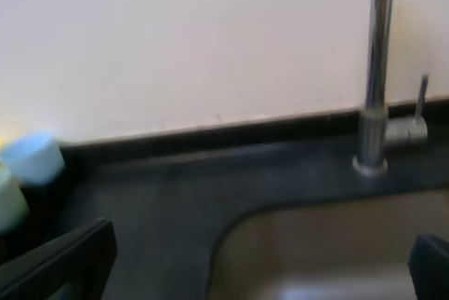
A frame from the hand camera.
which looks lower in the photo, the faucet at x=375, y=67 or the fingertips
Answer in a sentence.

In the photo, the fingertips appear lower than the faucet at x=375, y=67.

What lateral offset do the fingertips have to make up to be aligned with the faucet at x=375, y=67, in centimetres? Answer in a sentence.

Lining my fingers up with the faucet at x=375, y=67 takes a sideways move of 13.4 centimeters to the right.

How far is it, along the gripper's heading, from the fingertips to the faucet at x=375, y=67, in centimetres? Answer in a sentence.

The along-axis distance from the fingertips to the faucet at x=375, y=67 works out to 30.2 centimeters.

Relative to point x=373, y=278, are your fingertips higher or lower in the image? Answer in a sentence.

In the image, the fingertips appear higher than point x=373, y=278.

